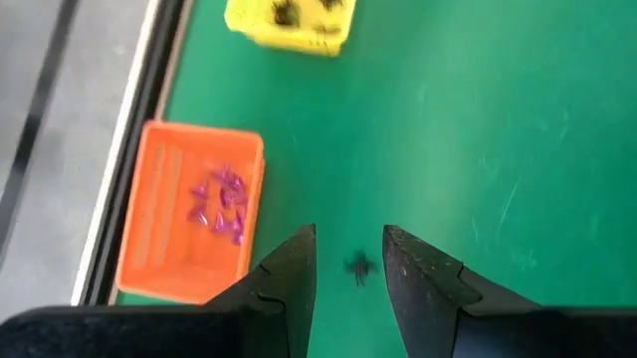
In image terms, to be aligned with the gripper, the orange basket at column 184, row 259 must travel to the right.
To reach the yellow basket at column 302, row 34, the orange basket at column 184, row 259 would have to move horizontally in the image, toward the right.
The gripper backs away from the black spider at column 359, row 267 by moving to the left.
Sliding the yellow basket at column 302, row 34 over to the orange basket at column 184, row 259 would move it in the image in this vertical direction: down.
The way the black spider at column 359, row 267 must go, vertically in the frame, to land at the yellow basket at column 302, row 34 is up.
